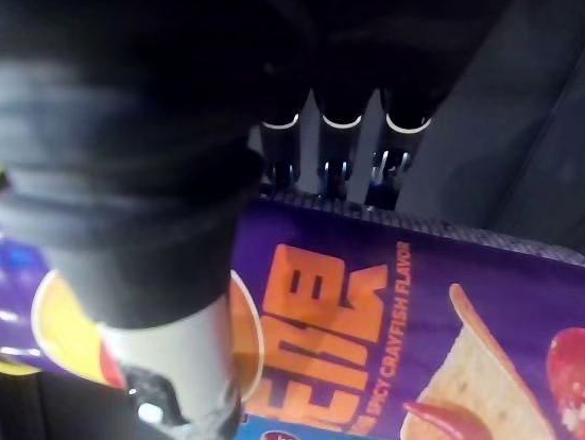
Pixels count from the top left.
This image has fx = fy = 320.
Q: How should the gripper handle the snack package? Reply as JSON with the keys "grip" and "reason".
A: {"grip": "gentle but steady", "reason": "squeezing hard could crush the package or the snacks inside"}
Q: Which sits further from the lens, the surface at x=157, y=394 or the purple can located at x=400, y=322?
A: Comparing the surface at x=157, y=394 and the purple can located at x=400, y=322, the more distant object is the purple can located at x=400, y=322.
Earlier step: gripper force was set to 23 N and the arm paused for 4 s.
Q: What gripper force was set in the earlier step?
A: The gripper force was set to 23 N.
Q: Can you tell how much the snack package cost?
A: No, I can't tell its price from the photo.
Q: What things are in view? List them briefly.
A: A purple snack package and dark gripper fingers
